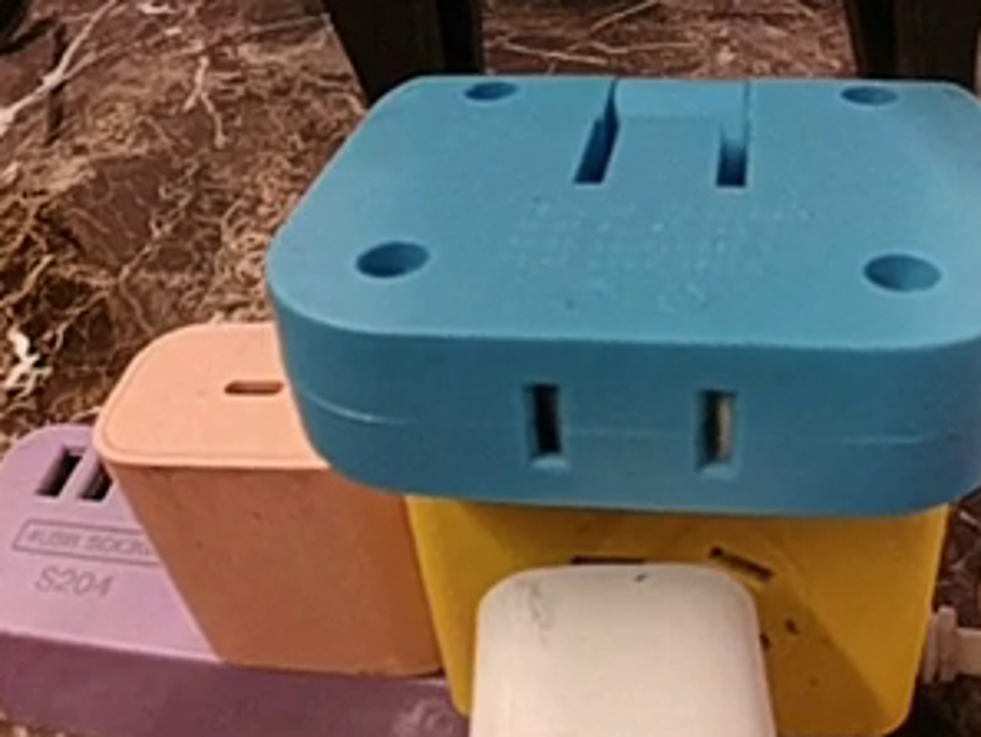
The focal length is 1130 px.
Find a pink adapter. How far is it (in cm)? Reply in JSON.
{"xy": [252, 500], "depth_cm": 13.0}
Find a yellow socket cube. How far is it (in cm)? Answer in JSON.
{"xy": [847, 599], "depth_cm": 11.2}
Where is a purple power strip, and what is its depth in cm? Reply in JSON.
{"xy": [57, 599], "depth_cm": 16.1}
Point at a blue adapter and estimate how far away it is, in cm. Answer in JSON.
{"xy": [665, 285], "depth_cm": 8.5}
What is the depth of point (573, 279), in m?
0.09
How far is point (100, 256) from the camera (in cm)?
29.8
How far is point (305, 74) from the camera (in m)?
0.39
